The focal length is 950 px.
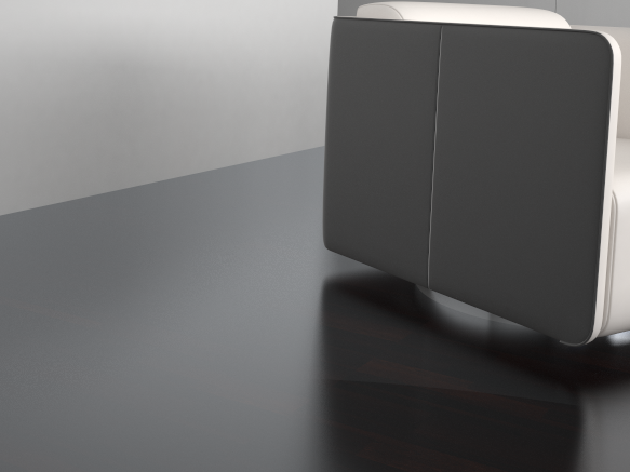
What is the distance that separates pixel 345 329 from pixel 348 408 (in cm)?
40

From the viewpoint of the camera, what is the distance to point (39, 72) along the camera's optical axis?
9.80 feet

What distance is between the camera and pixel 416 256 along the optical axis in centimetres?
223

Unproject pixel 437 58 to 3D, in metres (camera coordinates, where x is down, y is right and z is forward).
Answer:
(-0.39, 0.27, 2.10)

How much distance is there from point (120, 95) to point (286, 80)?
1.12m

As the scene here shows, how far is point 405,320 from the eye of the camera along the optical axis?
2155 mm

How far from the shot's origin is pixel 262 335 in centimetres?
202

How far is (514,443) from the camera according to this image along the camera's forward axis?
5.21 ft

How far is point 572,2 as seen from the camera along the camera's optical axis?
538 centimetres

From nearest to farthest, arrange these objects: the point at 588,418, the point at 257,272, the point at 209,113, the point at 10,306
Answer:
1. the point at 588,418
2. the point at 10,306
3. the point at 257,272
4. the point at 209,113

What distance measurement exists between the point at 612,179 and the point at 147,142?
6.87 feet

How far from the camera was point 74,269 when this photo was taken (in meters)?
2.43

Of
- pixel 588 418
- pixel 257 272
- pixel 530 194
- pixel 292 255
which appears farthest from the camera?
pixel 292 255

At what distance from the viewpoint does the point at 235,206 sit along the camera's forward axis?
3225mm

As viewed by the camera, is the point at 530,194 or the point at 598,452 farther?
the point at 530,194

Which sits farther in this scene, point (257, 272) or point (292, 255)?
point (292, 255)

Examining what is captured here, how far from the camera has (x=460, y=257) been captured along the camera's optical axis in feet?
6.92

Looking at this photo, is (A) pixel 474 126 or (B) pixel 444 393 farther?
(A) pixel 474 126

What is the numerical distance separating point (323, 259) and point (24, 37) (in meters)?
1.19

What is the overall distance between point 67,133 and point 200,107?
730 mm

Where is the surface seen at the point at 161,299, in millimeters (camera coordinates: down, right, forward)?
(143, -352, 2222)

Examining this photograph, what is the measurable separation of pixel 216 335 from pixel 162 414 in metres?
0.39

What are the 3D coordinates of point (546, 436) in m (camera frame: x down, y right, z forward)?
(0.32, 0.38, 1.61)
